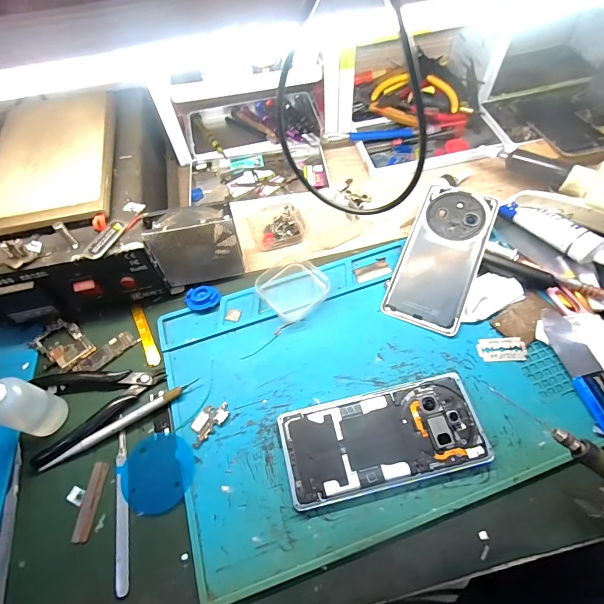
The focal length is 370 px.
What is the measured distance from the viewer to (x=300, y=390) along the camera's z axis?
333 mm

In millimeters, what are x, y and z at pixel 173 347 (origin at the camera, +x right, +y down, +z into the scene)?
(-126, 45, 358)

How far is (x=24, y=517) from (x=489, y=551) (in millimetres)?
356

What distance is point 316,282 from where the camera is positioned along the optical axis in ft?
1.255

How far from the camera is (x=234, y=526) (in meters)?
0.281

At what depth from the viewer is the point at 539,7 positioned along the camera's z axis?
16.07 inches

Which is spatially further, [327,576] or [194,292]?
[194,292]

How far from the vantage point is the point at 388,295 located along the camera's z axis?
0.372 metres

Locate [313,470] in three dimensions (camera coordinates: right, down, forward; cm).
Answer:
(0.9, 13.4, 28.9)

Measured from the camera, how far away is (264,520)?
28.1cm

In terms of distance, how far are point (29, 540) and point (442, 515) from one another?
12.48 inches

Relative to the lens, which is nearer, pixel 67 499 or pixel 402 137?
pixel 67 499

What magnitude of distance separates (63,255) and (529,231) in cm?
46.3

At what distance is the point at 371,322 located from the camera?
0.360 meters

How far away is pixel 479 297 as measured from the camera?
36.0cm

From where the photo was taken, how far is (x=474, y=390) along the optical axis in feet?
1.055

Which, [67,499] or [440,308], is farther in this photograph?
[440,308]

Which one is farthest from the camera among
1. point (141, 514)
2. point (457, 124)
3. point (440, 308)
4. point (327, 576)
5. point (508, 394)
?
point (457, 124)

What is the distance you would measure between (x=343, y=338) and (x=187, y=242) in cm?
17.4

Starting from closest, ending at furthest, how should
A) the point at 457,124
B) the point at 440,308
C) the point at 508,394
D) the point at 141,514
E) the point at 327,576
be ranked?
the point at 327,576
the point at 141,514
the point at 508,394
the point at 440,308
the point at 457,124

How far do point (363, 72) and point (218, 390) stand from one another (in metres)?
0.485

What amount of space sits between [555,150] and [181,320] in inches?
19.03

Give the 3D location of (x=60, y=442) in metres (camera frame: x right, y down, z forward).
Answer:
(-0.210, 0.123, 0.318)
